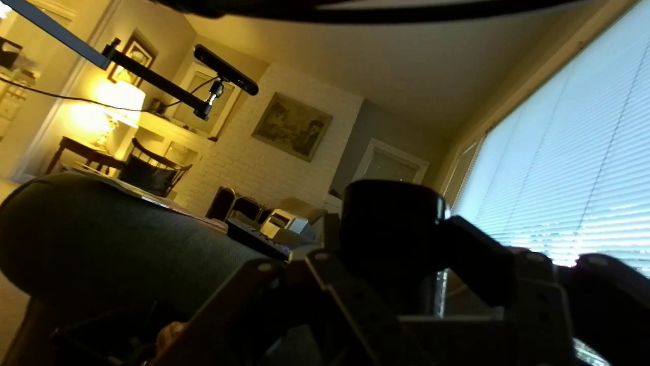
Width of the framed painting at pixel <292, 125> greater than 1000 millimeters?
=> Nope
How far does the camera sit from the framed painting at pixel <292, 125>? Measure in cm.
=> 402 centimeters
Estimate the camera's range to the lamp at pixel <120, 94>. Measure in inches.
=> 160 inches
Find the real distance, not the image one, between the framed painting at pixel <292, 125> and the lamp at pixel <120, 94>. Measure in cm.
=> 191 centimeters
